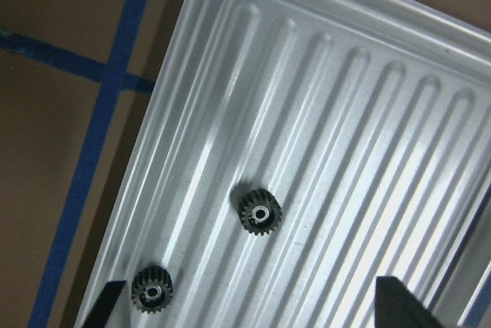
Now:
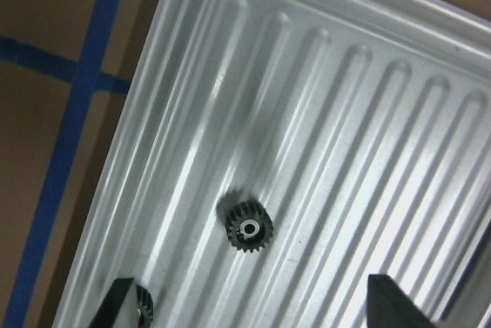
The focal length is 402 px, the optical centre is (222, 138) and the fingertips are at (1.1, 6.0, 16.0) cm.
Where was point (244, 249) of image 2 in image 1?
[256, 232]
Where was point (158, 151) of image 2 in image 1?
[177, 144]
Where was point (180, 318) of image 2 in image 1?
[196, 297]
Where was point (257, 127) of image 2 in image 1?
[266, 122]
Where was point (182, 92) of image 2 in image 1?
[199, 90]
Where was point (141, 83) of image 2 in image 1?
[164, 83]
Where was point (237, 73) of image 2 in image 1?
[249, 74]
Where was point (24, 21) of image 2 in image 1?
[59, 27]
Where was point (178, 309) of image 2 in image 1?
[194, 288]
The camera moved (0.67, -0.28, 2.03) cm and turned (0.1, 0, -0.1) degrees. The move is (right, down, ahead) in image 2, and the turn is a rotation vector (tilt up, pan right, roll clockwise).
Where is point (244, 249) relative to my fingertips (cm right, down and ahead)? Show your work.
Match in image 1: (256, 232)
Lens distortion: small
Corrected for the turn = (256, 232) rotated by (-0.1, 0, 0.1) degrees = (256, 233)
Disparity in y = 233 - 249 = -16 px
Pixels from centre = 233 - 138 = 95 px
Depth = (focal length · move down - pixels from centre · move ahead) / disparity = (402 · (-0.28) - 95 · 2.03) / (-16) = (-112.56 - 192.85) / (-16) = -305.41 / (-16) = 19.1 cm
Right of the camera = (x - centre x) · depth / focal length = (244 - 222) · 19.1 / 402 = 1.0 cm
Down from the camera = (y - centre y) · depth / focal length = (249 - 138) · 19.1 / 402 = 5.3 cm
From the fingertips = (right, down, depth) - fingertips = (1.0, 5.3, 19.1) - (1.1, 6.0, 16.0) = (-0.1, -0.7, 3.1) cm
Between the fingers? no
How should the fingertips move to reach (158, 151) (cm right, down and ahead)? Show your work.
Match in image 1: (177, 144)
Lens distortion: small
Corrected for the turn = (177, 144) rotated by (-0.1, 0, 0.1) degrees = (177, 145)
Disparity in x = 177 - 158 = 19 px
Pixels from centre = 177 - 222 = -45 px
Depth = (focal length · move right - pixels from centre · move ahead) / disparity = (402 · 0.67 - (-45) · 2.03) / 19 = (269.34 - (-91.35)) / 19 = 360.69 / 19 = 19.0 cm
Right of the camera = (x - centre x) · depth / focal length = (158 - 222) · 19.0 / 402 = -3.0 cm
Down from the camera = (y - centre y) · depth / focal length = (151 - 138) · 19.0 / 402 = 0.6 cm
From the fingertips = (right, down, depth) - fingertips = (-3.0, 0.6, 19.0) - (1.1, 6.0, 16.0) = (-4.1, -5.4, 3.0) cm
Between the fingers? no
